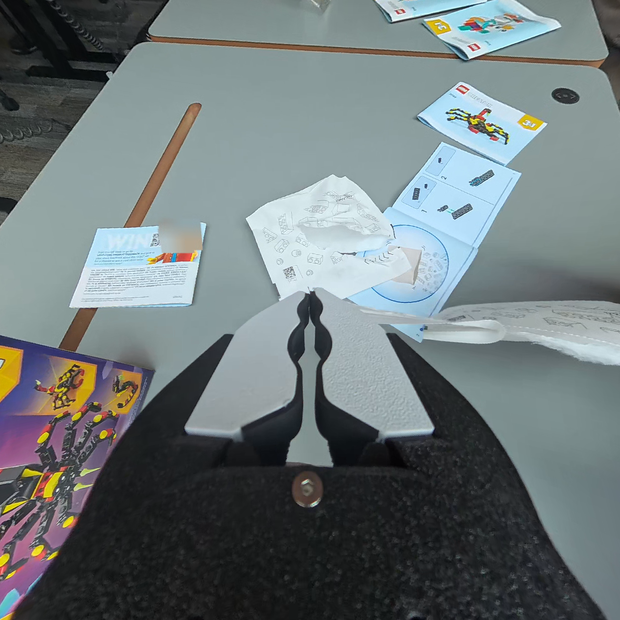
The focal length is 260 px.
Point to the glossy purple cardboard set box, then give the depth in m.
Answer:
[50,453], 0.162 m

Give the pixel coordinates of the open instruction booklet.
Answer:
(456,214)

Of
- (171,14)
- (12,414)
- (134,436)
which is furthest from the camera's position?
(171,14)

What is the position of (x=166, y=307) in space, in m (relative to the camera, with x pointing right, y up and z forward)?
(-0.151, 0.003, 0.275)

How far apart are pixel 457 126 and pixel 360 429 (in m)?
0.442

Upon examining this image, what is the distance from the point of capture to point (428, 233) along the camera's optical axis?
0.273 meters

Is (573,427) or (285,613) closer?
(285,613)

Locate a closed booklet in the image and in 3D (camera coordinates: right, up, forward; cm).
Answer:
(483, 122), at (23.5, 25.5, 35.3)

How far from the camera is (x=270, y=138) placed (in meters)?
0.360

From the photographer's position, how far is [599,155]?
1.060ft

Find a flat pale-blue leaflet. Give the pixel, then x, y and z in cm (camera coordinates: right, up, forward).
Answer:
(140, 268), at (-18.8, 4.6, 28.9)

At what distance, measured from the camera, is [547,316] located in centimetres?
15.0

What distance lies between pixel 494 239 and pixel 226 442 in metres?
0.336

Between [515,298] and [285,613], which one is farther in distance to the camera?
[515,298]

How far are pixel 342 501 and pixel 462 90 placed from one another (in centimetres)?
52.6

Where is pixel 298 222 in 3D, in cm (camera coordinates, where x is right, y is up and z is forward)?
(-1.3, 9.4, 28.0)

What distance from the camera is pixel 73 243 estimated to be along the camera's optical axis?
310 mm

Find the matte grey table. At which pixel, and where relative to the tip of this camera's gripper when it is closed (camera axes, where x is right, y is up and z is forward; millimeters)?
(268,127), offset (-58, 249, 225)

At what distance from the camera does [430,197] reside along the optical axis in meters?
0.307

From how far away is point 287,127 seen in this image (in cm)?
36.8

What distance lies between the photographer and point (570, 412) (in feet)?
0.726

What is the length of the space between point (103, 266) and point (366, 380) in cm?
33.9
